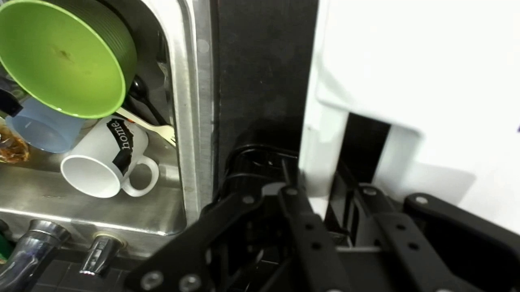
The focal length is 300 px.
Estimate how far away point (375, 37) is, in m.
0.11
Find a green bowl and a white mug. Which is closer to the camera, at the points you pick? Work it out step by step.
Green bowl: at (60, 60), depth ≈ 36.3 cm
White mug: at (103, 157), depth ≈ 41.4 cm
Comparison: 36.3 < 41.4
Answer: green bowl
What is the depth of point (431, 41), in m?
0.10
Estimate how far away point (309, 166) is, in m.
0.15
